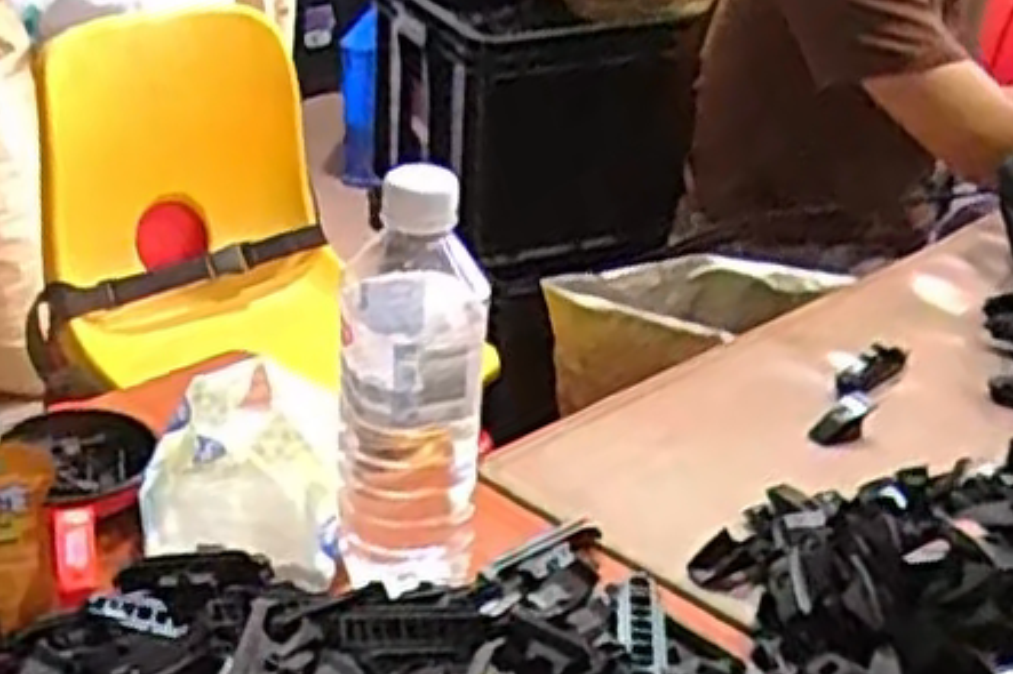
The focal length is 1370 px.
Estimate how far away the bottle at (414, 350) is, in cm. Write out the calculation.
Endpoints: (419, 162), (401, 591)
True size ≈ 19.9 cm
Apparent size = √((419 - 401)² + (591 - 162)²) = 429 px
Depth = focal length · true size / apparent size = 1370 · 19.9 / 429 = 63.6 cm
